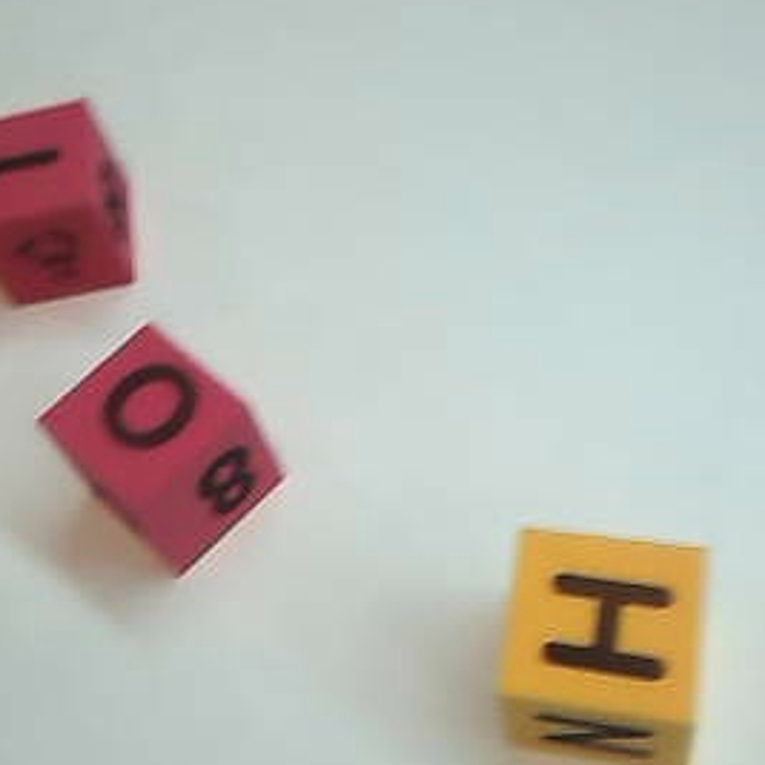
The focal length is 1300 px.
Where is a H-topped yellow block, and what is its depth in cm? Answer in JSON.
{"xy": [603, 623], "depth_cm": 33.9}
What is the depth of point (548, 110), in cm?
48.2
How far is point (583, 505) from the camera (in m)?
0.407
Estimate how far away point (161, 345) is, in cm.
40.5
